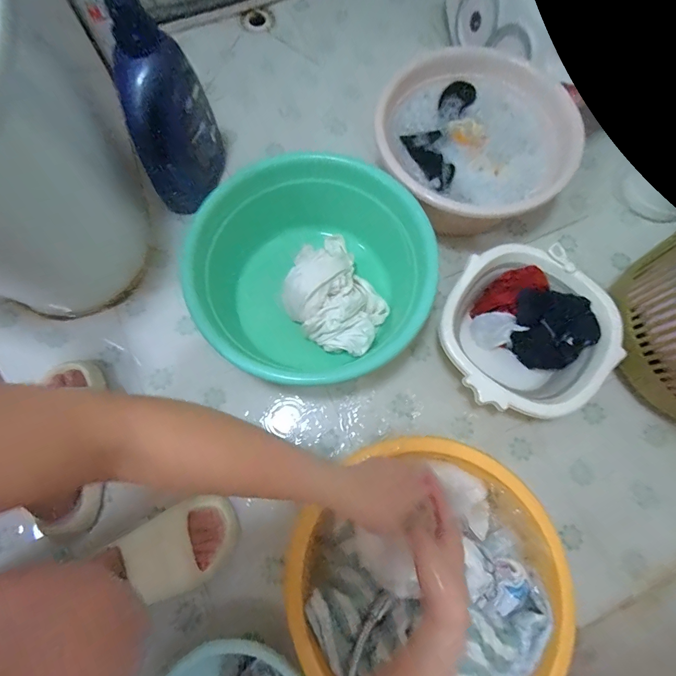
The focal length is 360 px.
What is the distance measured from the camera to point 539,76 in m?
0.681

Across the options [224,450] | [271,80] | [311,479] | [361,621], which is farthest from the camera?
[271,80]

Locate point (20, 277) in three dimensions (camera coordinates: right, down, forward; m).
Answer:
(-0.510, -0.097, 0.575)

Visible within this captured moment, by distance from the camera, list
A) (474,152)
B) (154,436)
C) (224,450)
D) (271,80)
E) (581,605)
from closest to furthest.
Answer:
(154,436), (224,450), (581,605), (474,152), (271,80)

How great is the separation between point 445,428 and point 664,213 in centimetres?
62.8

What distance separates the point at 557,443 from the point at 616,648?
10.80 inches

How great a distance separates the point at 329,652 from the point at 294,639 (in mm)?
43

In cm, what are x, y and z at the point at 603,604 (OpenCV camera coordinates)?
(40.3, 40.7, 55.5)

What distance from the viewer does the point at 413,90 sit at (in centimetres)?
71.1

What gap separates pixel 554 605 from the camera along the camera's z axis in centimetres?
44.4

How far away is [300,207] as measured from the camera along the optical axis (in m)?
0.664

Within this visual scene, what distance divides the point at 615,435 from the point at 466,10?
88.6 centimetres

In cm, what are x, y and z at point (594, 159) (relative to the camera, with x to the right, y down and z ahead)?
(51.7, -36.0, 75.6)

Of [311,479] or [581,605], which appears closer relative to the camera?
[311,479]

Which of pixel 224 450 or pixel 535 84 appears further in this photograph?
pixel 535 84

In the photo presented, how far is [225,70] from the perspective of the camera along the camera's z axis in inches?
30.42

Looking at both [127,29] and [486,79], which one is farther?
[486,79]

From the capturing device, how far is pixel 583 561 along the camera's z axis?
22.58 inches

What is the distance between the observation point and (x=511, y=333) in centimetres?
63.5

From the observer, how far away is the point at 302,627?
0.428 meters

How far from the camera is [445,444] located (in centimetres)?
49.7

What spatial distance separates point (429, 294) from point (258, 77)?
24.76 inches

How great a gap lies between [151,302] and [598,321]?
2.540 ft
